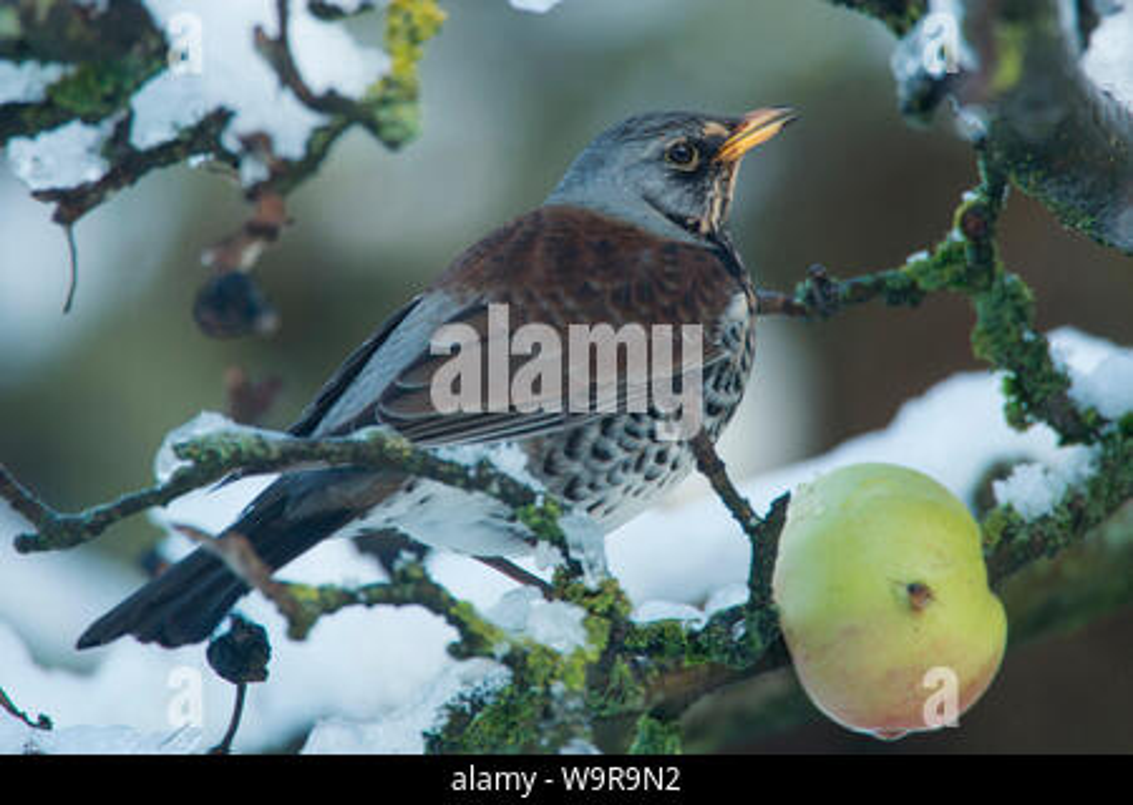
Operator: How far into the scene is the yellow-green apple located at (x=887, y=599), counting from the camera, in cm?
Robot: 51.8 centimetres
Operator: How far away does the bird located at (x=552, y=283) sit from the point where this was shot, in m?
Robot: 0.616 metres
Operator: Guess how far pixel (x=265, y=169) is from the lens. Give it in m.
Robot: 0.466 metres
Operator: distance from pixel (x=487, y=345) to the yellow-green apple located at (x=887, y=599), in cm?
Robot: 14.8 centimetres
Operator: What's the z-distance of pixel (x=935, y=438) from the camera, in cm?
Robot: 73.3 centimetres
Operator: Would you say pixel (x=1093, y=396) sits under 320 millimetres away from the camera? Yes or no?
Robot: No
